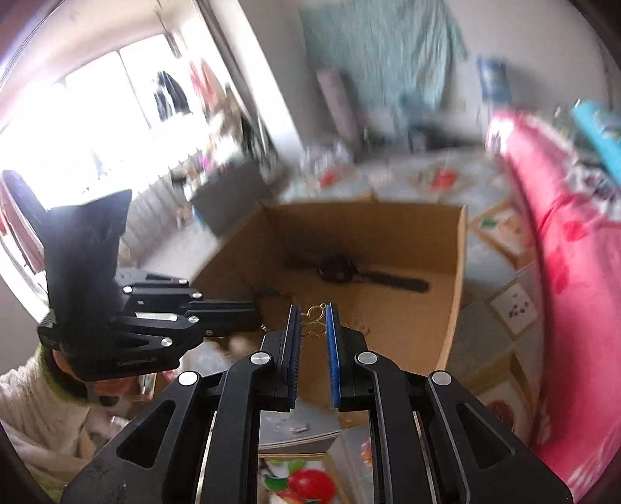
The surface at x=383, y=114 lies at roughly 70in from the camera.
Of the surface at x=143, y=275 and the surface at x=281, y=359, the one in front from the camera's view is the surface at x=281, y=359.
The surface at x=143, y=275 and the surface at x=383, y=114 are 85in apart.
